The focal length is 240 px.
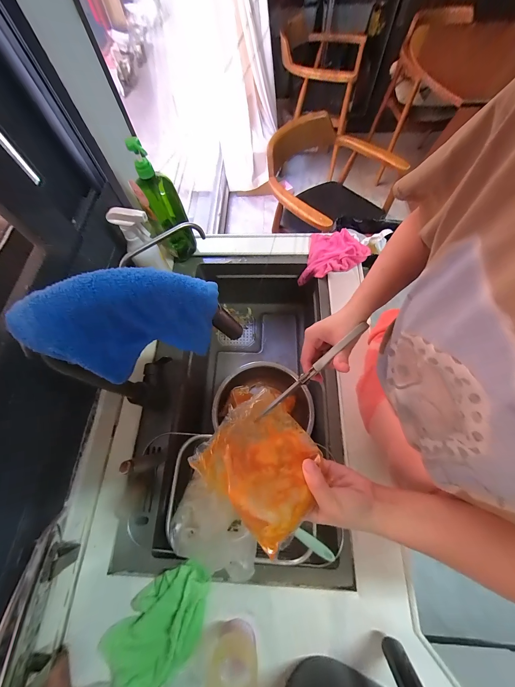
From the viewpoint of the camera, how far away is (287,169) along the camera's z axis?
5.578 ft

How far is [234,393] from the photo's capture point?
71.2 centimetres

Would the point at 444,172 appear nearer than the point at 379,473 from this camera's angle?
Yes

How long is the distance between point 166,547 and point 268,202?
206.8 centimetres

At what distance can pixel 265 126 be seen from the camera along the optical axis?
5.476 ft

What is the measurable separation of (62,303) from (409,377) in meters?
0.371

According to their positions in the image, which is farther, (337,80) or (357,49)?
(357,49)

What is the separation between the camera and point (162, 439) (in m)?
0.539

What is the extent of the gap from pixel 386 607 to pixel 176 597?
35.6cm

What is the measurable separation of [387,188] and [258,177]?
3.167 feet

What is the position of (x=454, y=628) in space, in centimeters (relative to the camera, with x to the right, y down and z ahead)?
(77.1, 111.2, 94.5)

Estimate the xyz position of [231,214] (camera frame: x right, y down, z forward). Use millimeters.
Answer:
(-198, -969, 1821)

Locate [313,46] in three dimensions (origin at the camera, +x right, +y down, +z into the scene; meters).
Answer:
(0.381, -2.026, 1.651)

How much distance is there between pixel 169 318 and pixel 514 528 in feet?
1.390

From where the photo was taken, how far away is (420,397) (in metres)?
0.280

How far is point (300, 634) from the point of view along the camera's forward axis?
1.301 feet

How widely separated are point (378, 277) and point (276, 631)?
0.592 meters

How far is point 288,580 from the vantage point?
0.432 meters

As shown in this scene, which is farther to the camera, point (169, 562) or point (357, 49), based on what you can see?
point (357, 49)

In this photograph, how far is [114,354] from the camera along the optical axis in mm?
285

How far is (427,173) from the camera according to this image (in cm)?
30.3

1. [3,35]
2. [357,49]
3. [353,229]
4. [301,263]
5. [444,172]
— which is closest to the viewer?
[444,172]

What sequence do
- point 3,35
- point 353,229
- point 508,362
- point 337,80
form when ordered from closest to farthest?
1. point 508,362
2. point 3,35
3. point 353,229
4. point 337,80
